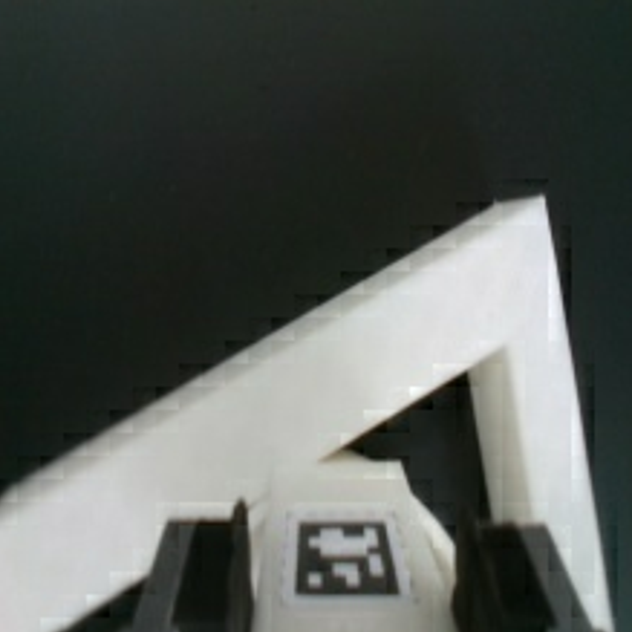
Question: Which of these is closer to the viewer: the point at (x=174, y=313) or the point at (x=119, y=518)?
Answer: The point at (x=119, y=518)

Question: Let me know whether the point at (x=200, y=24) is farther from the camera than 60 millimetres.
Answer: Yes

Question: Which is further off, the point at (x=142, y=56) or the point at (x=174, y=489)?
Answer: The point at (x=142, y=56)

